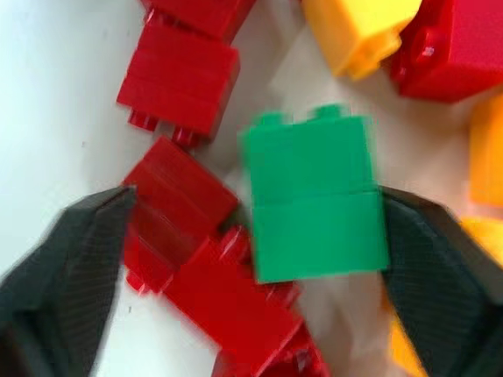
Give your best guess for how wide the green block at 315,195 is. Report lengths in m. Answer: Around 0.031 meters
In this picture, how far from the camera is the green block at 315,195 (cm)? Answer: Around 8.6 centimeters
